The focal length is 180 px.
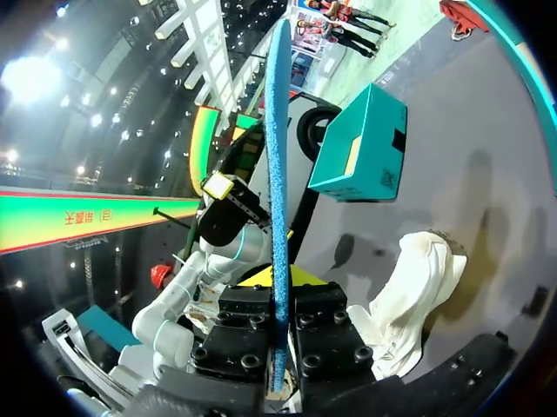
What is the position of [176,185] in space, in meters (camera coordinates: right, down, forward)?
(-3.988, -0.550, 6.105)

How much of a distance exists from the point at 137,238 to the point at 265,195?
5818 mm

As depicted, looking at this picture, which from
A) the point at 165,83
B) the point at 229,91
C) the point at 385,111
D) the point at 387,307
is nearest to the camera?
the point at 387,307

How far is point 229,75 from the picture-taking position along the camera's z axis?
605.6 cm

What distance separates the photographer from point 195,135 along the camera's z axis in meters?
5.945

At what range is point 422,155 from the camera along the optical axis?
329 mm

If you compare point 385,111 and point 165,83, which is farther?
point 165,83

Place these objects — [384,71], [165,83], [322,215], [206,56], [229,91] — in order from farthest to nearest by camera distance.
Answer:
[229,91] → [206,56] → [165,83] → [384,71] → [322,215]

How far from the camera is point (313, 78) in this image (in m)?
5.415

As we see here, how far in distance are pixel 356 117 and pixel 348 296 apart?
0.594 meters

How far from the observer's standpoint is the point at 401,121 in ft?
1.327

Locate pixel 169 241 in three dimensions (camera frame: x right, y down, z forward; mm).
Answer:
(-4145, 1534, 5724)

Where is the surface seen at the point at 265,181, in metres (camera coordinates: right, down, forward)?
(-0.241, -0.273, 2.637)

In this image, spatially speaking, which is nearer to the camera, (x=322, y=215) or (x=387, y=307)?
(x=387, y=307)

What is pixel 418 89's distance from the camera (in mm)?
360

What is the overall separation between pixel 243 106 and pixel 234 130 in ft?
4.087

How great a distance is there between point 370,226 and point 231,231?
37.0cm

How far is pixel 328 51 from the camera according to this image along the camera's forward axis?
4.304m

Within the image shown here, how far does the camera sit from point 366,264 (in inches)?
16.35

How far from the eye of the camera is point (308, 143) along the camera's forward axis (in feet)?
9.065

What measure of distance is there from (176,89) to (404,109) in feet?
22.986

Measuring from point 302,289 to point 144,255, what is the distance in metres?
7.684
